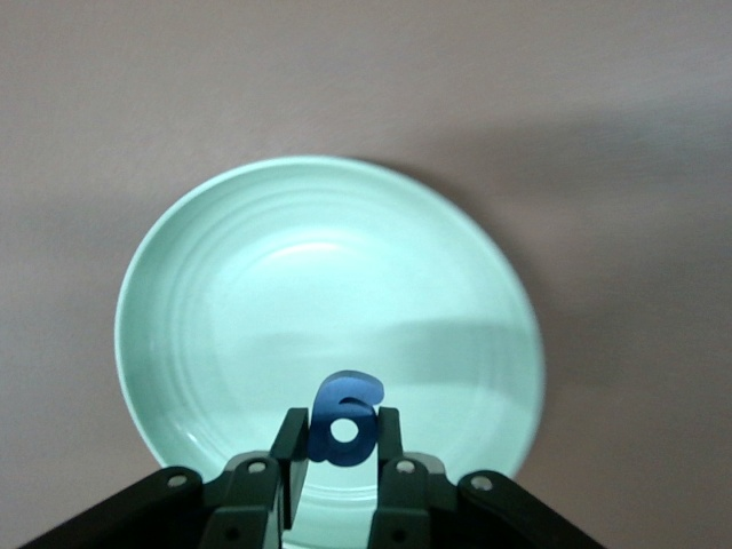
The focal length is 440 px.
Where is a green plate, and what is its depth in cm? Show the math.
Location: (299, 269)
Opposite edges: (117, 317), (534, 319)
Apparent size = √((534 - 117)² + (319 - 317)²) = 417 px
True size ≈ 18.9 cm
Depth = focal length × true size / apparent size = 440 × 18.9 / 417 = 19.9 cm
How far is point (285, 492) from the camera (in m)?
0.125
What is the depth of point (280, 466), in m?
0.122
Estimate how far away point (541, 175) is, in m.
0.193
